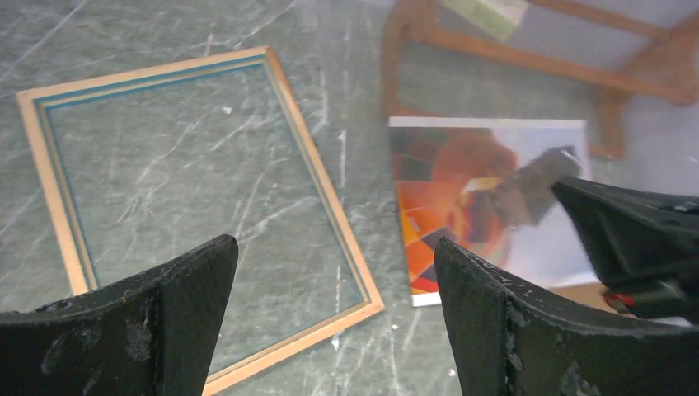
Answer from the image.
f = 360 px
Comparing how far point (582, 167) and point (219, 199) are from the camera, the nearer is point (219, 199).
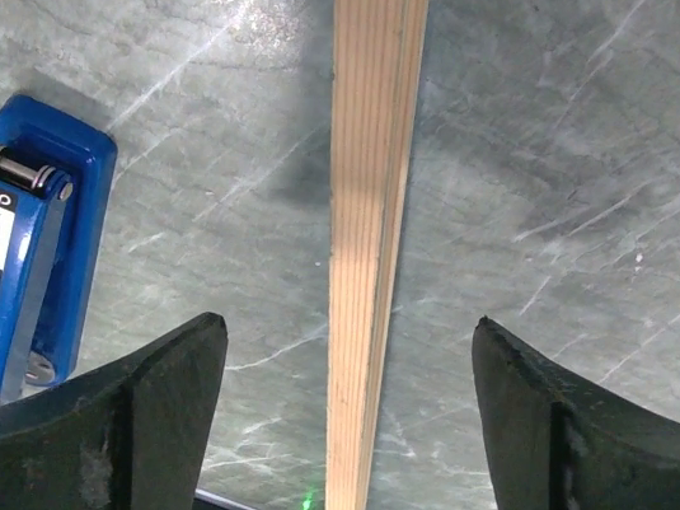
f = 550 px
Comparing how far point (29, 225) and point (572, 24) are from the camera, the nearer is point (572, 24).
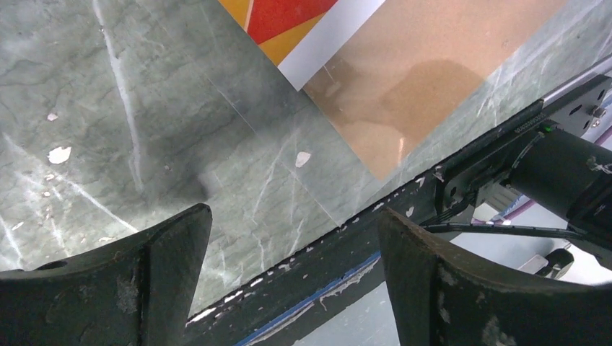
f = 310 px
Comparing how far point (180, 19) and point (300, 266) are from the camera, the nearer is point (180, 19).
